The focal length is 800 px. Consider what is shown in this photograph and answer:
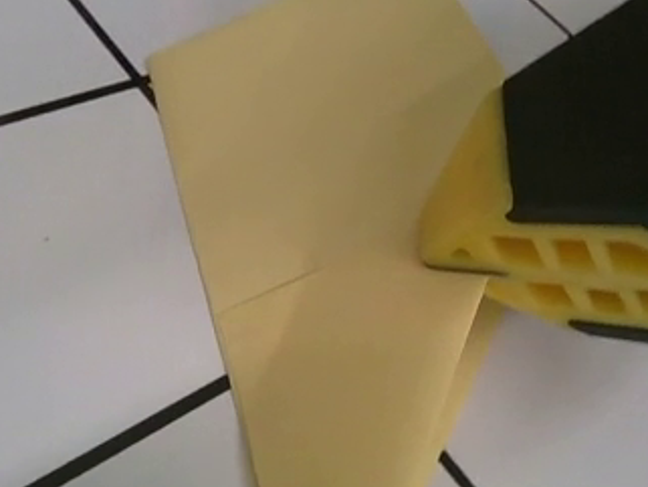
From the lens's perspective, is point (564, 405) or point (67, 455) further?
point (564, 405)

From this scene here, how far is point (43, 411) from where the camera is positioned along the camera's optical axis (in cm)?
17.8

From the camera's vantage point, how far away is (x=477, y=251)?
172mm

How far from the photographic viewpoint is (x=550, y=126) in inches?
6.30

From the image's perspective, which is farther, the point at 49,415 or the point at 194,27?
the point at 194,27

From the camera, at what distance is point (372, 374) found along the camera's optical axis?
0.196 meters

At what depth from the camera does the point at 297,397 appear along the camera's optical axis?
0.646ft

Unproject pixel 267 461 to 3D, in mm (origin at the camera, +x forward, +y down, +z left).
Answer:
(187, 51, 13)

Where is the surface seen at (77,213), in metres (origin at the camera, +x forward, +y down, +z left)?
(0.213, -0.008, 0.067)

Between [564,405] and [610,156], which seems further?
[564,405]

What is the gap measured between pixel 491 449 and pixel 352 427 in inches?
1.68

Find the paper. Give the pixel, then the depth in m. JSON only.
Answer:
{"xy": [315, 249], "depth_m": 0.218}

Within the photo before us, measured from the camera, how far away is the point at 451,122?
221 millimetres

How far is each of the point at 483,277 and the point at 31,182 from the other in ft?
0.401

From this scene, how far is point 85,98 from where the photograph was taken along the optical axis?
0.784ft

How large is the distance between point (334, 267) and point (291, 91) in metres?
0.068

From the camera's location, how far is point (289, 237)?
0.729 feet

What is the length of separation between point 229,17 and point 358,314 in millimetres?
136
